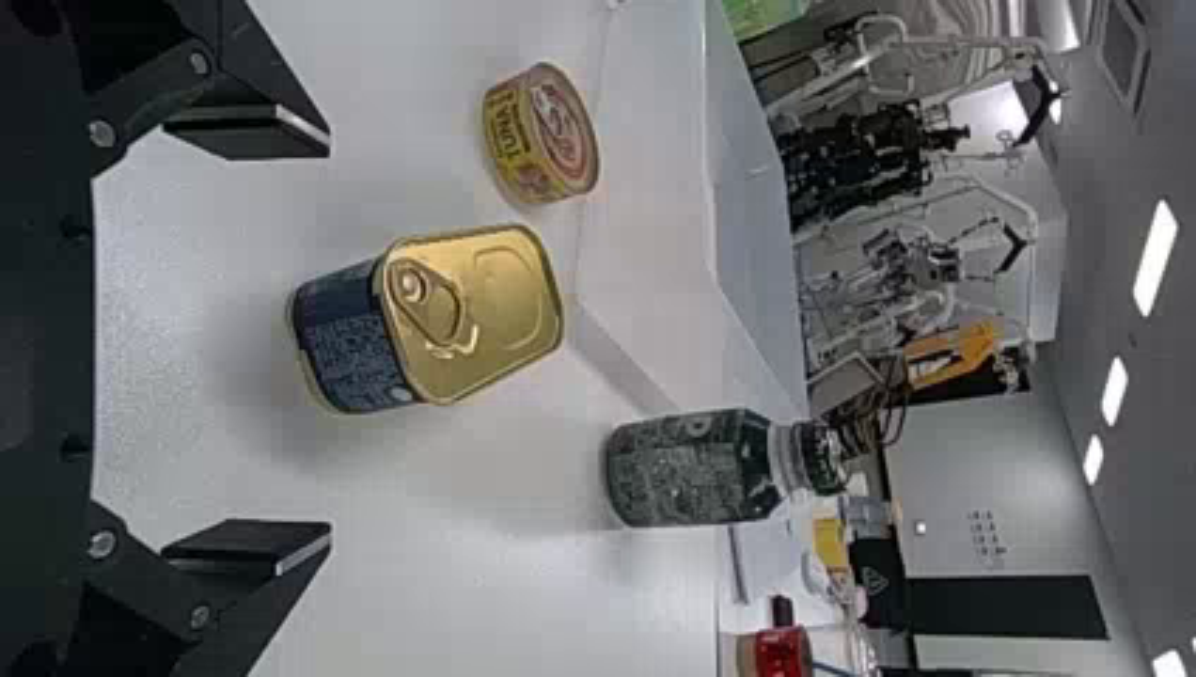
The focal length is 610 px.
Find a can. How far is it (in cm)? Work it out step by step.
Location: (430, 320)
Edge pixels: (401, 240), (454, 401)
Size in pixels = sqrt((454 - 401)^2 + (401 - 240)^2) = 169 px
Real size ≈ 5.5 cm
Distance = focal length * real size / size in pixels = 610 * 5.5 / 169 = 19.9 cm
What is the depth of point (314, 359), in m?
0.199
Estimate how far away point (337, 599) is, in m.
0.199
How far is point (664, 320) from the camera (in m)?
0.397
